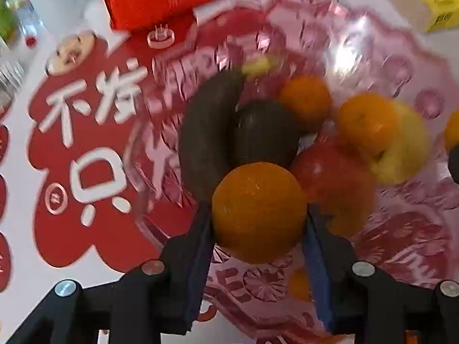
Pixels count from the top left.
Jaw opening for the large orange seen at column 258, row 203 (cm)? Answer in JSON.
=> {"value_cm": 3}
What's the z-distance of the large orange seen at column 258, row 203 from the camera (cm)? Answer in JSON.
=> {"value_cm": 10}
